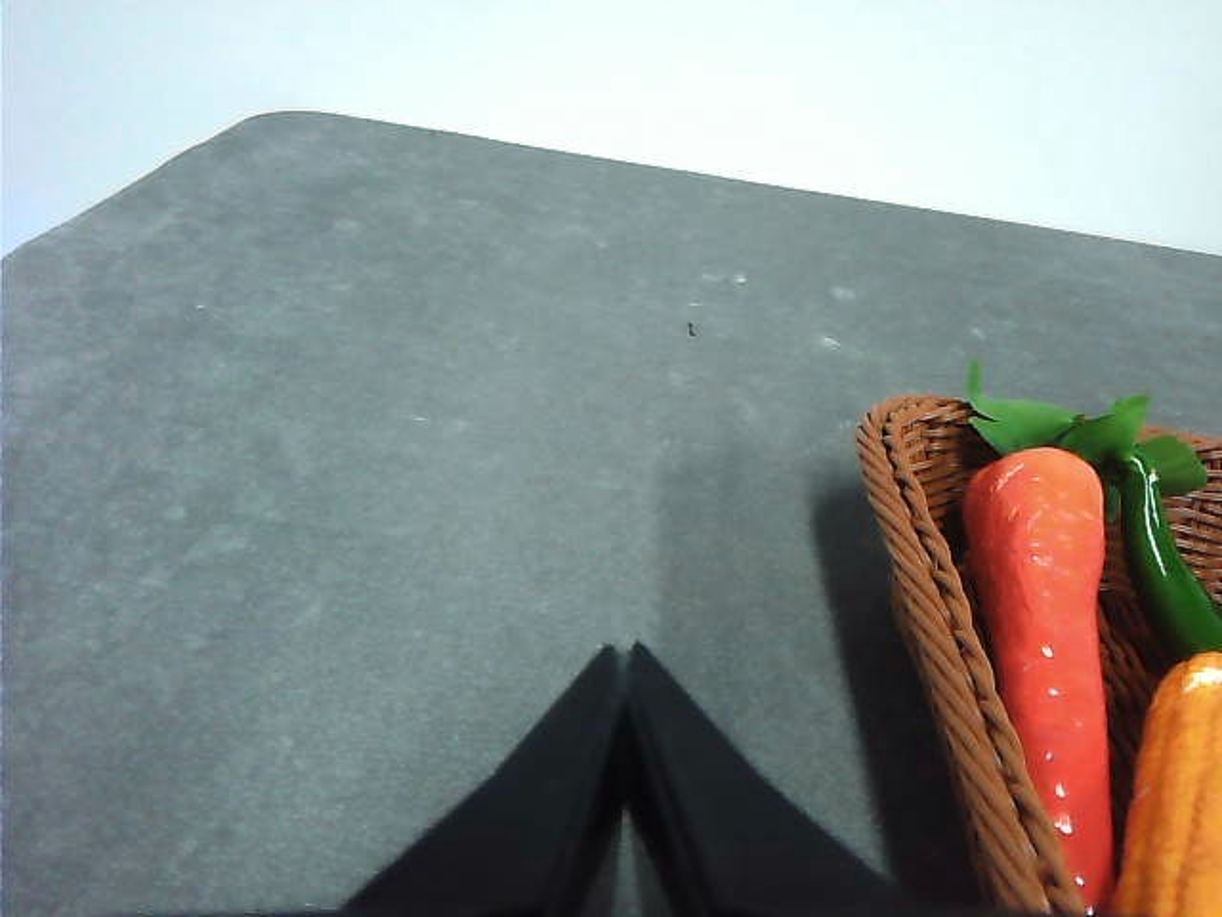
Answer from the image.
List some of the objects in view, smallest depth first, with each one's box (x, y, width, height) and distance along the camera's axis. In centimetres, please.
- red carrot: [964, 447, 149, 460]; 26.4 cm
- green chili pepper: [1113, 451, 109, 204]; 28.0 cm
- brown wicker basket: [857, 395, 365, 518]; 30.8 cm

